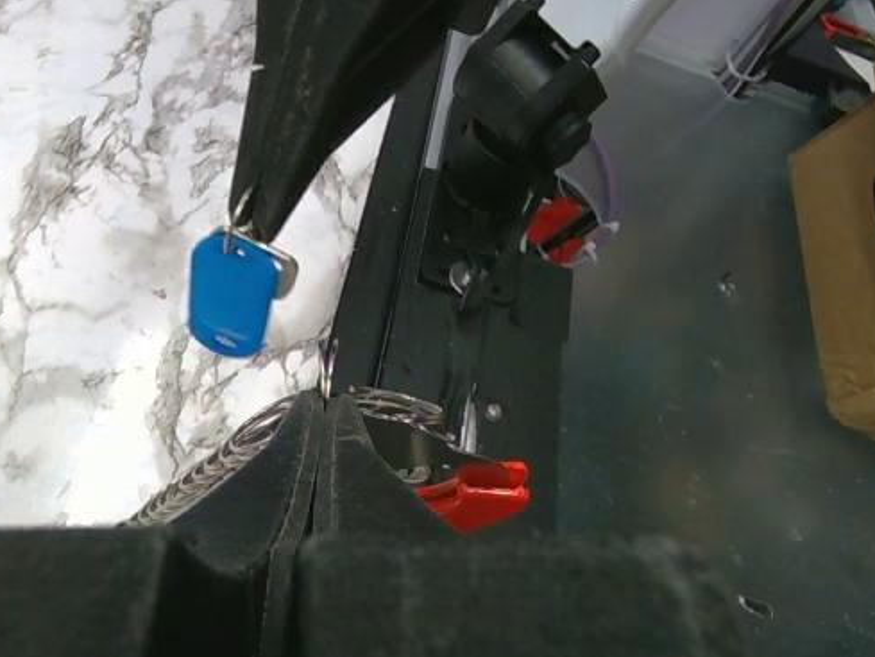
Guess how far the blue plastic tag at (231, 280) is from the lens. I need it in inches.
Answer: 6.7
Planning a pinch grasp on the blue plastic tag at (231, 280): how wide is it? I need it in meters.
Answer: 0.021
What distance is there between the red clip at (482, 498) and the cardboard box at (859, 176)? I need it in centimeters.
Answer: 53.2
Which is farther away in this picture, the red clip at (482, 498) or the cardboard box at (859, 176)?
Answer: cardboard box
